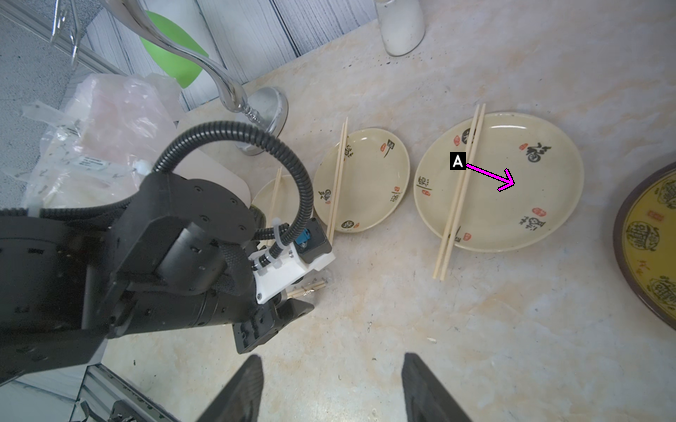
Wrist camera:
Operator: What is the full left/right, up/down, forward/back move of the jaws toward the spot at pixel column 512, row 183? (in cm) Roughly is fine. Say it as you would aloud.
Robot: right: nineteen centimetres; up: one centimetre; forward: eighteen centimetres
